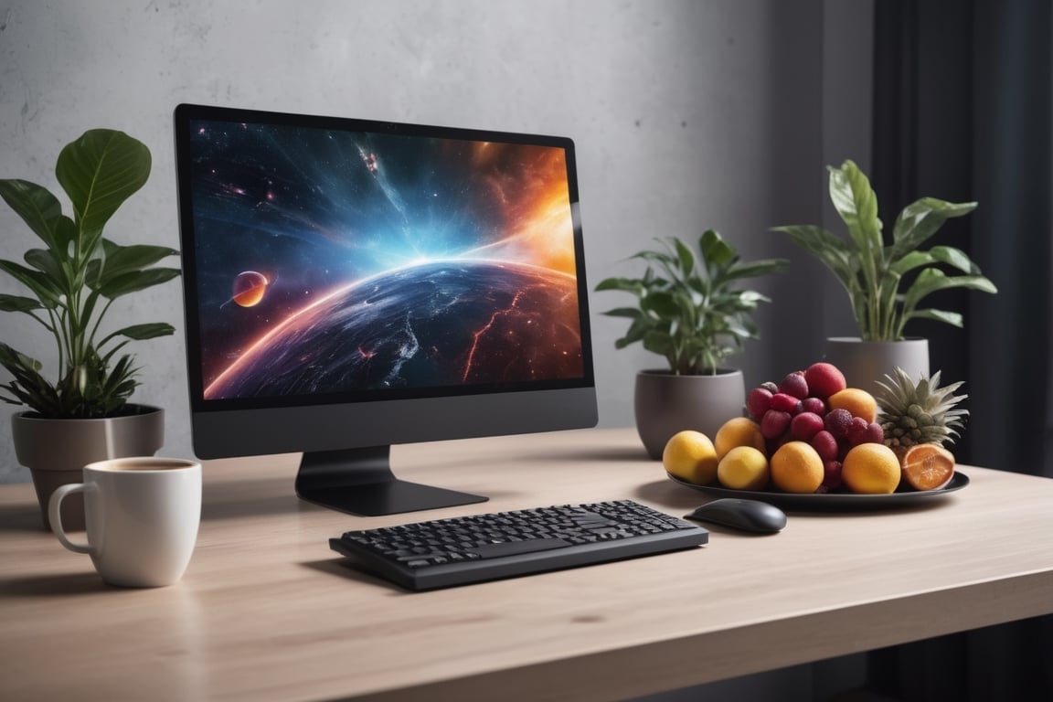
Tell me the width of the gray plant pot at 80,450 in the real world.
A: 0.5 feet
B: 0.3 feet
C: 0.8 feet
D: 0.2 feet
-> A
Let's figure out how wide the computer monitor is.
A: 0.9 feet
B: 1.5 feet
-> B
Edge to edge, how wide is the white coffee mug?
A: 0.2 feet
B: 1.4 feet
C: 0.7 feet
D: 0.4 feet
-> D
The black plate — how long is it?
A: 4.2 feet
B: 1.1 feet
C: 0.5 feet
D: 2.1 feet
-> B
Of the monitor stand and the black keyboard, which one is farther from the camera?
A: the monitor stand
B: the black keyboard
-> A
